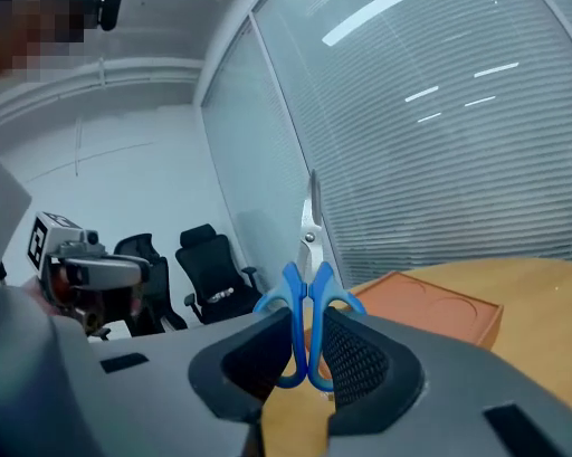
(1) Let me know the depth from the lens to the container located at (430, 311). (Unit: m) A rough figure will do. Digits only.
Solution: 0.2
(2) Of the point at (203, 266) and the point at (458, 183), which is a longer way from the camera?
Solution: point at (203, 266)
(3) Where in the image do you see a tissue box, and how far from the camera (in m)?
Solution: Tissue box not visible.
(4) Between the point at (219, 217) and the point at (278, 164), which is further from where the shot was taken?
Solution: point at (219, 217)
